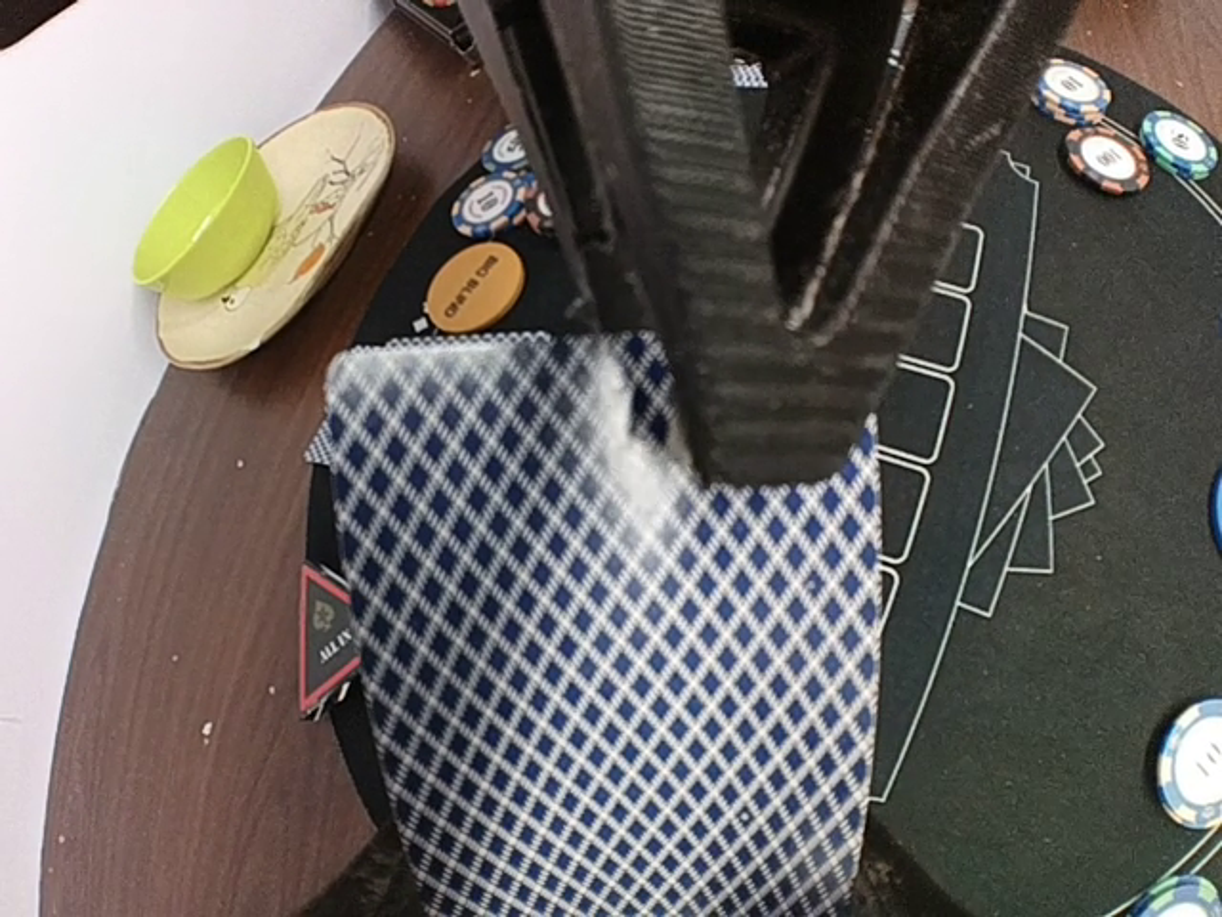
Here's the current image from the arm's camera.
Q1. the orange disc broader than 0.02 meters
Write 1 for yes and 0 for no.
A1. 1

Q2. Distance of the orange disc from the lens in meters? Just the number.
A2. 0.27

